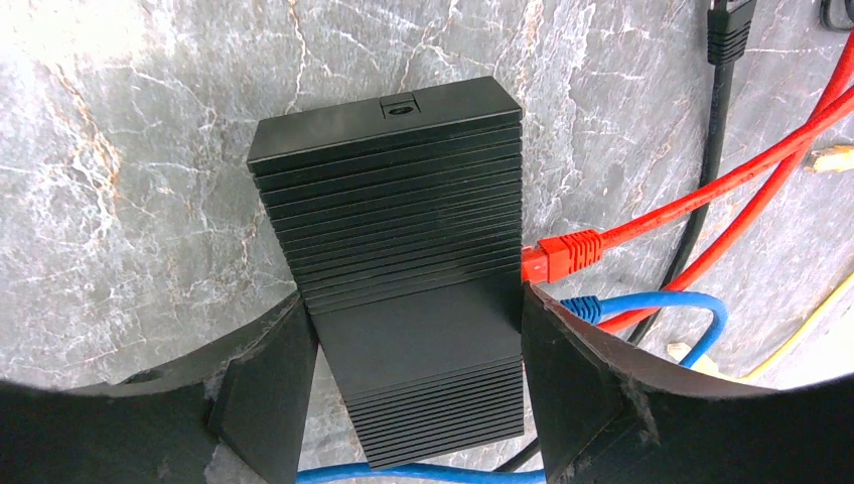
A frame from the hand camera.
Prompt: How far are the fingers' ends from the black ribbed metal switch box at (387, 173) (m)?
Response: 0.054

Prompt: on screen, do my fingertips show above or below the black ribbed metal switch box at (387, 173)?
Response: below

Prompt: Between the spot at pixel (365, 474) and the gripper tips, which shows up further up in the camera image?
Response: the gripper tips

